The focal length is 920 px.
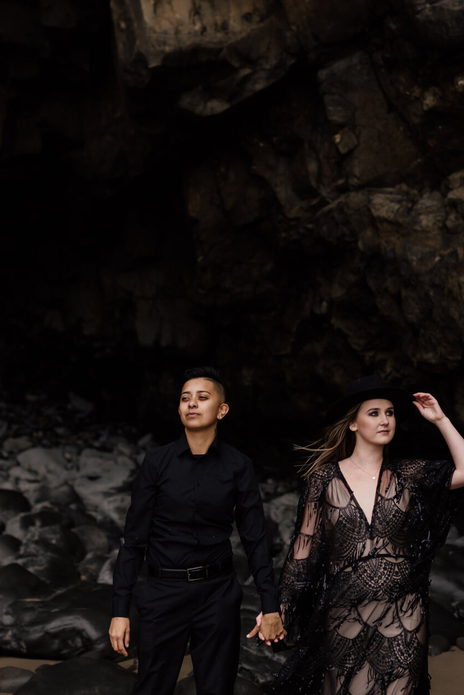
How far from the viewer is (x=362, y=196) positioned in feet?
26.5

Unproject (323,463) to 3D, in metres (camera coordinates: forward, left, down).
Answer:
(3.87, -0.39, 0.49)

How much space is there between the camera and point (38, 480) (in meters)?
11.1

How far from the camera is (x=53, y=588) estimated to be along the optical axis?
745cm

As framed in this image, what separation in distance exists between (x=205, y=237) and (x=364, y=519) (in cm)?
663

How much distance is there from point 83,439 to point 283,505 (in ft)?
14.8

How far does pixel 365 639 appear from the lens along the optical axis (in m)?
3.52

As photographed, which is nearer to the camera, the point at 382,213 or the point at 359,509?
the point at 359,509

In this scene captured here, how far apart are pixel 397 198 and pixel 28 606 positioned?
174 inches

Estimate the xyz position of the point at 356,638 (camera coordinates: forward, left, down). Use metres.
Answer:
(3.53, -0.48, 1.12)

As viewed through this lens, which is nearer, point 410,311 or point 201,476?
point 201,476

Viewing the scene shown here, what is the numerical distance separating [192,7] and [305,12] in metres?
1.04

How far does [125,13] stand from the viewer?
332 inches

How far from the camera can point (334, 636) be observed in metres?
3.57

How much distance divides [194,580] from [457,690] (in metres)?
2.49

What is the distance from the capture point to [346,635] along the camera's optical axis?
3540mm

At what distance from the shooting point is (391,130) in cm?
790

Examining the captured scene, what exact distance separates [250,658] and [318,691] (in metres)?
2.37

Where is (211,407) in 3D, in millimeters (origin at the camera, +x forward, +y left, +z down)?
(3749, 78, 241)

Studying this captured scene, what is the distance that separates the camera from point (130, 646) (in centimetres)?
631

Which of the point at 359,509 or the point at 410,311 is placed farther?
the point at 410,311
